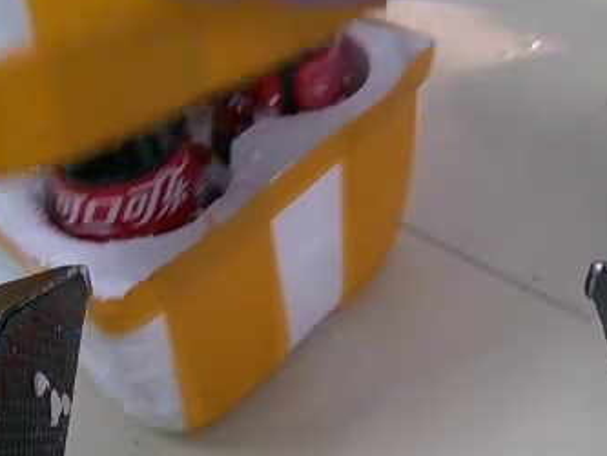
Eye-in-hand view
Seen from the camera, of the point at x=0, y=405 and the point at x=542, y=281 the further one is the point at x=542, y=281.
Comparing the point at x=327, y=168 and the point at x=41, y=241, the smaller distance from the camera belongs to the point at x=41, y=241.
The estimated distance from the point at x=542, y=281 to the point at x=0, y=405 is 0.280 meters.
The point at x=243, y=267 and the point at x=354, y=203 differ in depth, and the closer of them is the point at x=243, y=267.
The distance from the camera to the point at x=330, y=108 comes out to 0.255 meters.
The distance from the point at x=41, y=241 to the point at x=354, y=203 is 0.115 meters.
